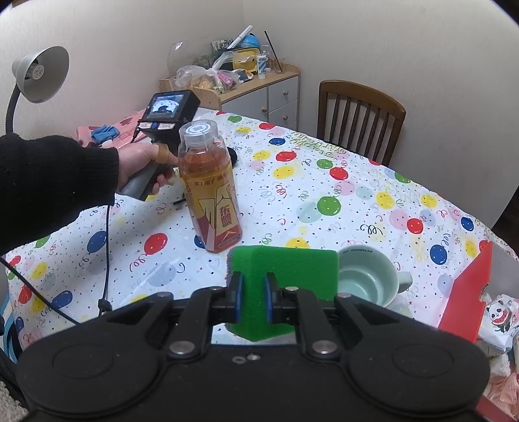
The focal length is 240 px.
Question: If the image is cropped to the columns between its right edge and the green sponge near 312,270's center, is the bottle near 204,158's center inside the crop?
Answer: No

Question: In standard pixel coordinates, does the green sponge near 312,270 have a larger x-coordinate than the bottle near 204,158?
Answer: Yes

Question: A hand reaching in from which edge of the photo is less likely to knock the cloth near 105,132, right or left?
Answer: Right

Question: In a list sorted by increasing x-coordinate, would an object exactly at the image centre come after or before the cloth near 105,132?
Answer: After

